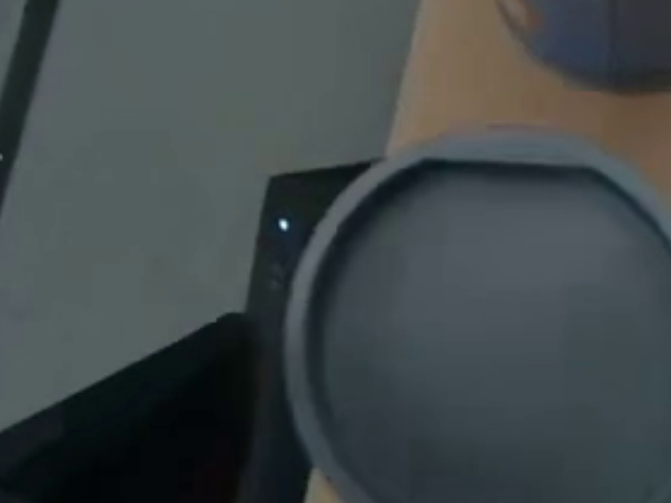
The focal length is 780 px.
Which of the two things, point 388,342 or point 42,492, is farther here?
point 388,342

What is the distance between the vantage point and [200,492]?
0.290 feet

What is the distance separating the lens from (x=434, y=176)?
0.11m

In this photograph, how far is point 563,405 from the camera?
4.13 inches

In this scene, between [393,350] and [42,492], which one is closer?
[42,492]

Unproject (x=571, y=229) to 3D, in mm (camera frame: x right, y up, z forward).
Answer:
(33, 3, 106)

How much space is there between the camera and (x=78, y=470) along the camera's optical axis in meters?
0.07

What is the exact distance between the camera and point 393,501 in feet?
0.35

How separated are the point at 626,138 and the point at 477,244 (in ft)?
0.20

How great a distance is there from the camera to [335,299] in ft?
0.38

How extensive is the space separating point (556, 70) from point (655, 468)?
0.293ft

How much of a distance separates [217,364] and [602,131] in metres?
0.10

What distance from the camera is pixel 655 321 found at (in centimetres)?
10.1

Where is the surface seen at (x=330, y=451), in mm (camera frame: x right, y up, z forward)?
(0, -27, 109)

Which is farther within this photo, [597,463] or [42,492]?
[597,463]

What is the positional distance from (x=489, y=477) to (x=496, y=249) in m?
0.03

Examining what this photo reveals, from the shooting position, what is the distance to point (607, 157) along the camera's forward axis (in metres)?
0.10

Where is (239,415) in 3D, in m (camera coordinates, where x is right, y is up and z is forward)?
(-0.011, -0.020, 0.098)

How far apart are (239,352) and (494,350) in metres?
0.04

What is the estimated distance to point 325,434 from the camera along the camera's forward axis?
109 millimetres

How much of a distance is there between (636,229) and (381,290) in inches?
1.47
